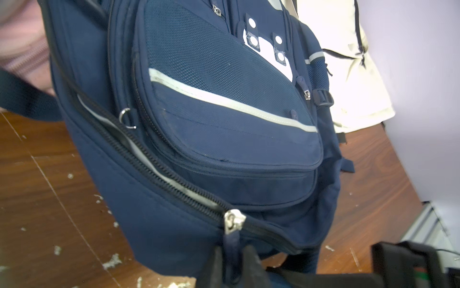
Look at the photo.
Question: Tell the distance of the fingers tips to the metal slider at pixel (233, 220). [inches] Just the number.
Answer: 0.7

